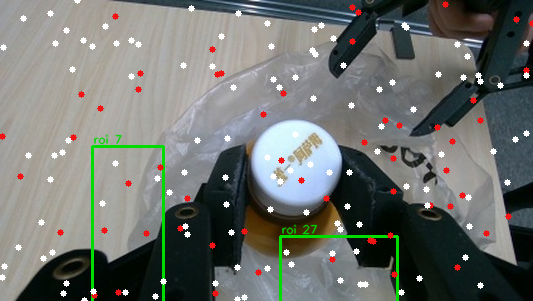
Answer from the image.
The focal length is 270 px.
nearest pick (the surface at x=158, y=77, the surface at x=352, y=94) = surface at x=352, y=94
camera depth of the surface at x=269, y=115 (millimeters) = 249
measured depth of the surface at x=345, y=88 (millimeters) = 252
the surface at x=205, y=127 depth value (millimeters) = 232
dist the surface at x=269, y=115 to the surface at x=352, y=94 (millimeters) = 78
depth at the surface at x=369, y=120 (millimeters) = 242
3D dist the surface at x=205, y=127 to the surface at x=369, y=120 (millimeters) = 144
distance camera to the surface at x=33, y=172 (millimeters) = 252
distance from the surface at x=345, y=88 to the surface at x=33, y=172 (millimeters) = 300
